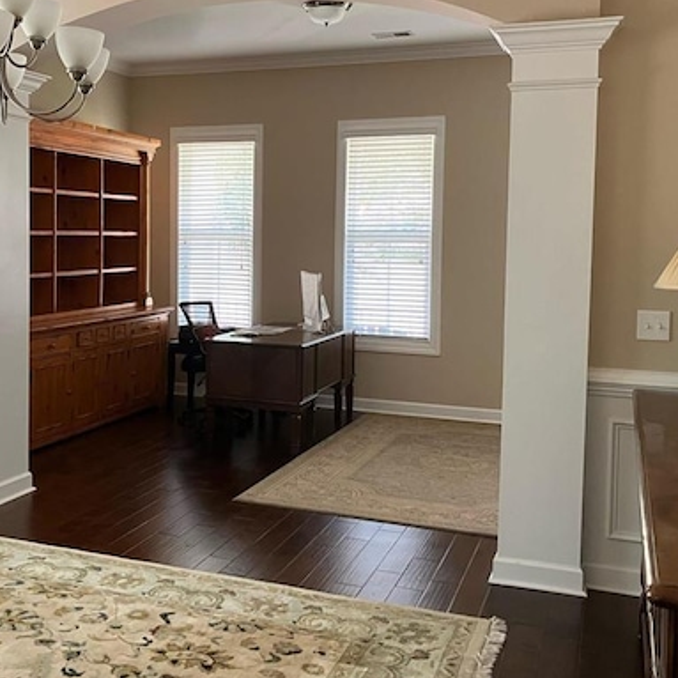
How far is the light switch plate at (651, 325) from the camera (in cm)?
373.8
